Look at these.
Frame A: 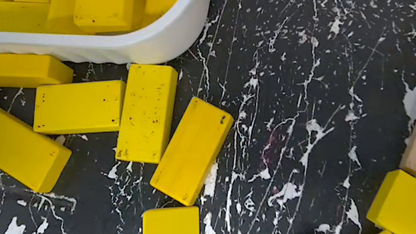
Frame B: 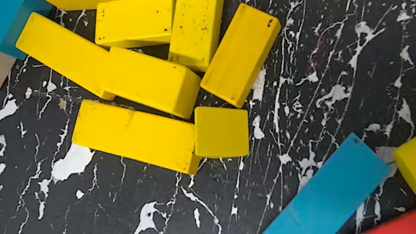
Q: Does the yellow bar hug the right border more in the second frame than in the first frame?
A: Yes
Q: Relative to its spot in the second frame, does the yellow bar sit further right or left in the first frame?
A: Left
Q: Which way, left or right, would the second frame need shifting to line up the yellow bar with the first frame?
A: Left
